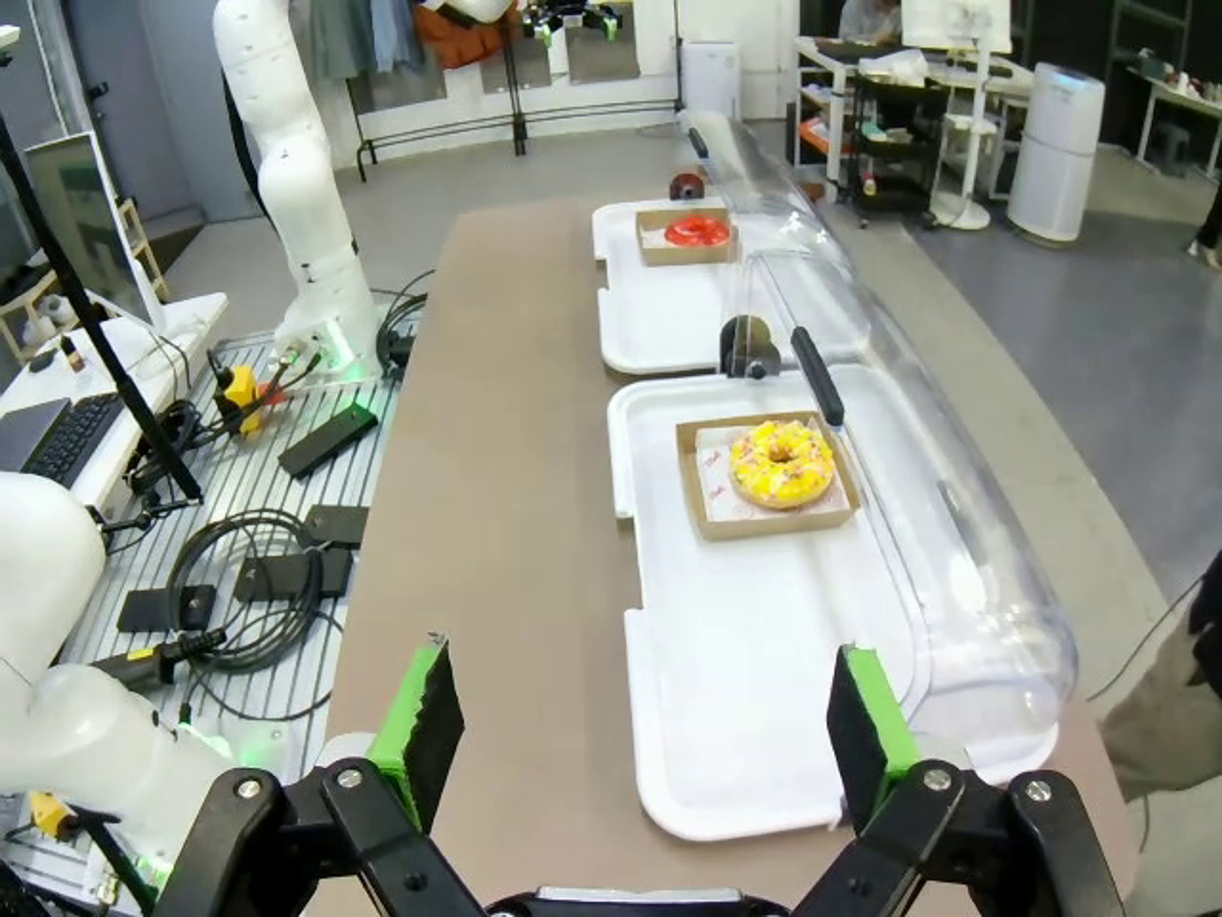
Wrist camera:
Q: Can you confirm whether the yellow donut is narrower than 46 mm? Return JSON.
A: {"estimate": false}
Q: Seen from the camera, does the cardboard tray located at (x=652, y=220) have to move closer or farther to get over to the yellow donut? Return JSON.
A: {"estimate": "closer"}
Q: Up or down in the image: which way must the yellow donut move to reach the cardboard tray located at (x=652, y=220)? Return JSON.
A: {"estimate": "up"}
